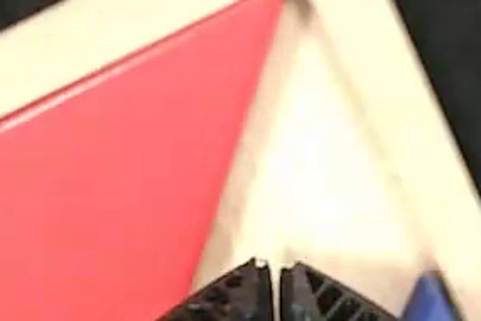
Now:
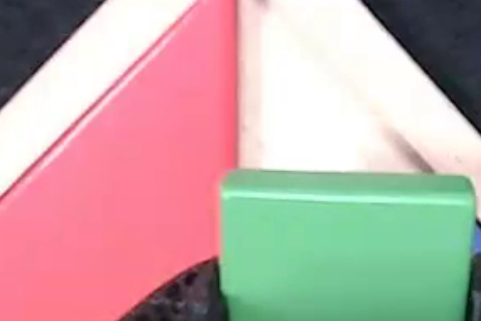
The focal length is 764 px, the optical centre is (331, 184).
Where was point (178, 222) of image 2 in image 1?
[133, 240]
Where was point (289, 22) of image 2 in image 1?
[329, 56]
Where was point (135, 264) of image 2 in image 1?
[69, 273]
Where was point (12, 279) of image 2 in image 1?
out of view
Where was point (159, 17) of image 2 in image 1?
[184, 6]
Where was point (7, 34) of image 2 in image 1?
out of view
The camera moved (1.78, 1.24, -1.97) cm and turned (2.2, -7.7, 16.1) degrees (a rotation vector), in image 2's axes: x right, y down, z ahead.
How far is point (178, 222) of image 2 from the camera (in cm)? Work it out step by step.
Same point in image 1: (133, 240)
Lens distortion: small
Corrected for the turn = (133, 240) rotated by (-2.2, 7.7, -16.1) degrees = (264, 305)
Shift in x = 264 − 178 = 86 px
Pixels from centre = 264 − 331 = -67 px
Depth = (focal length × move right − pixels from centre × move ahead) / shift = (764 × 1.78 − (-67) × (-1.97)) / 86 = (1359.92 − 131.99) / 86 = 1227.93 / 86 = 14.3 cm
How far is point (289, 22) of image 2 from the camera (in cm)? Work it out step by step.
Same point in image 1: (329, 56)
Lens distortion: small
Corrected for the turn = (329, 56) rotated by (-2.2, 7.7, -16.1) degrees = (399, 76)
Shift in x = 399 − 289 = 110 px
Pixels from centre = 399 − 331 = 68 px
Depth = (focal length × move right − pixels from centre × move ahead) / shift = (764 × 1.78 − 68 × (-1.97)) / 110 = (1359.92 − (-133.96)) / 110 = 1493.88 / 110 = 13.6 cm
